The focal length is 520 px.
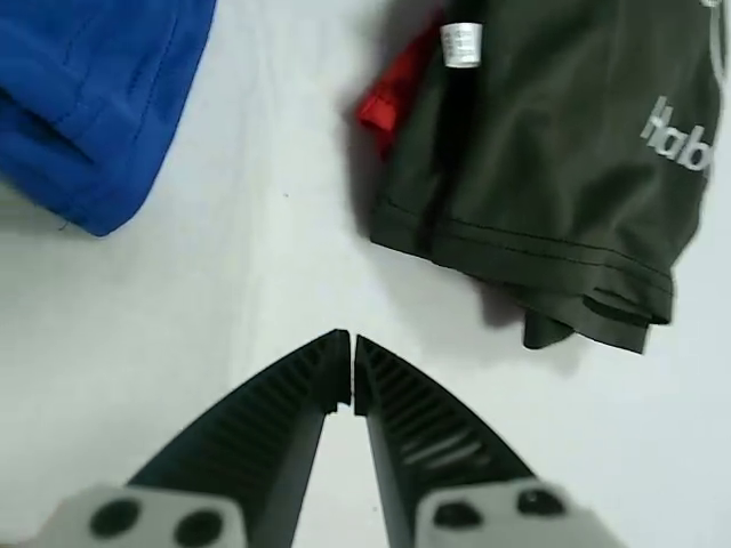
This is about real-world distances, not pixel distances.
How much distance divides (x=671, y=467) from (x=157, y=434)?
0.28 m

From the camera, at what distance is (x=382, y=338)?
21.1cm

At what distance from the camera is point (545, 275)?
186mm

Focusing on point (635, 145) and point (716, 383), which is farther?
point (716, 383)

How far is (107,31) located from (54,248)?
7.0 cm

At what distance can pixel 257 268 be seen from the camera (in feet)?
0.62

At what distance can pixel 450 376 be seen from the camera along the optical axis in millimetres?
227

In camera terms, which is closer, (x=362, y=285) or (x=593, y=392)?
(x=362, y=285)

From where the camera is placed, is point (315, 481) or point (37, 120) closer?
point (37, 120)

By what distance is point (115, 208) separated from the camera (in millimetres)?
164

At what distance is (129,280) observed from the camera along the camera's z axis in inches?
6.67

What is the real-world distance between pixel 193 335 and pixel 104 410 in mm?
35

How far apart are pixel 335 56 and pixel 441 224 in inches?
3.09

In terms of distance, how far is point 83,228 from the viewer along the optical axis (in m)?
0.16

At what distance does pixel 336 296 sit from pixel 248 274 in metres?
0.04

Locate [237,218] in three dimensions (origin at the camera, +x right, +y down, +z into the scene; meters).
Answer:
(-0.043, -0.017, 0.185)

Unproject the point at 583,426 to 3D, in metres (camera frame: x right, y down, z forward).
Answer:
(0.114, 0.081, 0.265)

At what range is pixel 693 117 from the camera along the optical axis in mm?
213

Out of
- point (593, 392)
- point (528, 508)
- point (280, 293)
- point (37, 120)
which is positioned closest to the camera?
point (528, 508)

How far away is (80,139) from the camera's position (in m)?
0.15

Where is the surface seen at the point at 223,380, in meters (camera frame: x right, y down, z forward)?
(-0.048, 0.040, 0.183)

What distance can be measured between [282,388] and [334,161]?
0.373ft

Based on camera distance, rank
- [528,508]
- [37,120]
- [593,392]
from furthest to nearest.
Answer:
[593,392] → [37,120] → [528,508]
